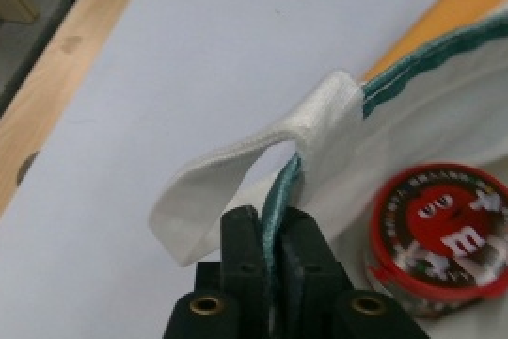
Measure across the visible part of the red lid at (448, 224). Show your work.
Physical size ≈ 6.4 cm
Opposite edges: (448, 164), (448, 300)
Size in the image = 300 − 164 = 136 px
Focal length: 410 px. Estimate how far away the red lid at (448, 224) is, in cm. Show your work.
Depth = focal length × physical size / size in the image = 410 × 6.4 / 136 = 19.3 cm
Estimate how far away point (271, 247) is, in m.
0.096
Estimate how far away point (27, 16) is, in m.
1.405
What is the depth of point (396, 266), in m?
0.184
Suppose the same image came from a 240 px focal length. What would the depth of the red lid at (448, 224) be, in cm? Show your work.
Depth = focal length × physical size / size in the image = 240 × 6.4 / 136 = 11.3 cm
